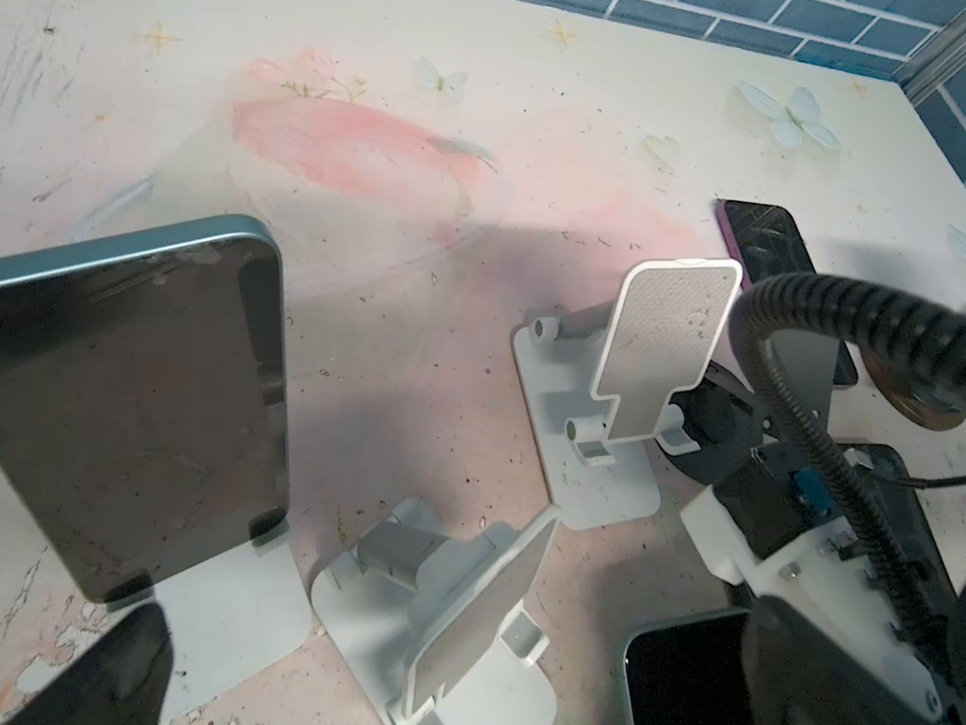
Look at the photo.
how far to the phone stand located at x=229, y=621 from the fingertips 19.0 cm
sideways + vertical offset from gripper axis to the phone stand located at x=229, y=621 9.1 cm to the left, 13.5 cm down
